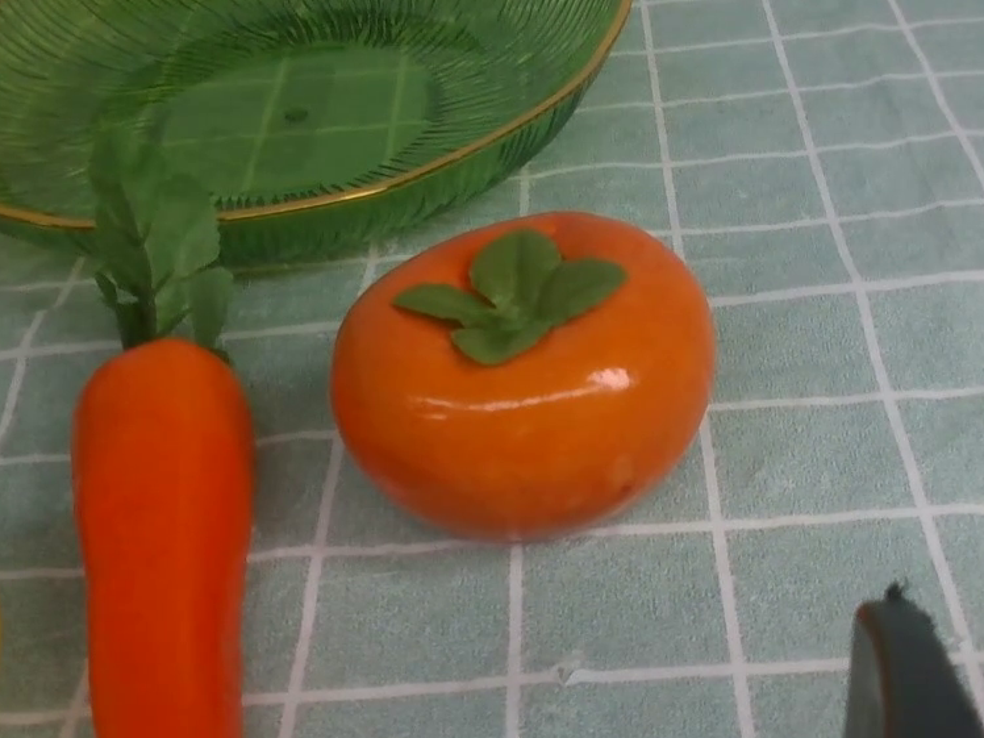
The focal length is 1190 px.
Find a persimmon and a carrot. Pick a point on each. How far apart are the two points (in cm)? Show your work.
Persimmon: pixel (526, 347), depth ≈ 24.9 cm
Carrot: pixel (163, 426), depth ≈ 26.9 cm
Gap in the image plane ≈ 8.4 cm
Depth gap = 26.9 - 24.9 = 2.0 cm
Total distance = √(gap in the image plane² + depth gap²) = √(8.4² + 2.0²) = 8.6 cm
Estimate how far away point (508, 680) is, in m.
0.253
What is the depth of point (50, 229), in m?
0.340
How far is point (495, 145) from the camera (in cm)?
35.5
